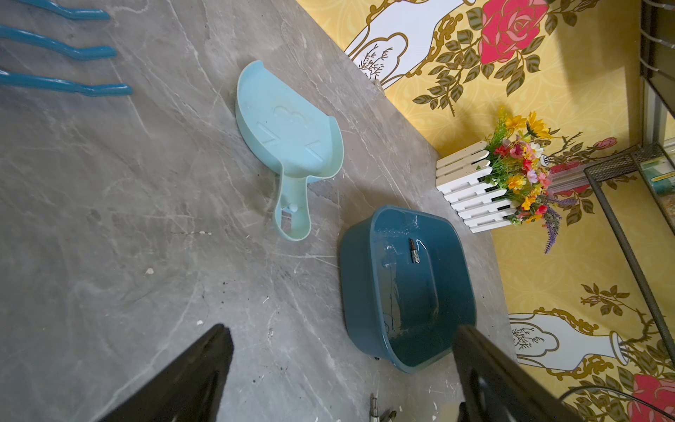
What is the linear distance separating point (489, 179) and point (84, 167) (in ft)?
2.03

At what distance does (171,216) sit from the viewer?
186 mm

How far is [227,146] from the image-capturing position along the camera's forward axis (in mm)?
235

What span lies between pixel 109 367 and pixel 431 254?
436mm

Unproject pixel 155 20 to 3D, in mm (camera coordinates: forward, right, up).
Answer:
(219, -172, 161)

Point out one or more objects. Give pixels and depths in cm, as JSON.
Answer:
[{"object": "light blue dustpan", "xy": [288, 134], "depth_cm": 29.3}, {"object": "storage box", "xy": [358, 292], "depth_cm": 25.5}]

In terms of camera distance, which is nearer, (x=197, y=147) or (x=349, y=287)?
(x=197, y=147)

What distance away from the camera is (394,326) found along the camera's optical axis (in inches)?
13.08

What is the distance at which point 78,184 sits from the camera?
15.5 cm

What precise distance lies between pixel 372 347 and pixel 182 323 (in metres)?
0.17

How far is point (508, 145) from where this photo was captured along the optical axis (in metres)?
0.49

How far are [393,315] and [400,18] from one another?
476 millimetres

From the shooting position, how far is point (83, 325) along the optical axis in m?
0.14

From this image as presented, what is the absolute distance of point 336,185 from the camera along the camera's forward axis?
332mm

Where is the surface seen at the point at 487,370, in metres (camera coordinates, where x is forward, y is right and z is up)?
(0.075, 0.047, -0.050)

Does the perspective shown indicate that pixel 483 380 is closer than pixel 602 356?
Yes

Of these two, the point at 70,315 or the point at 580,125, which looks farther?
the point at 580,125

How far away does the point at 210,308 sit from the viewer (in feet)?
0.61
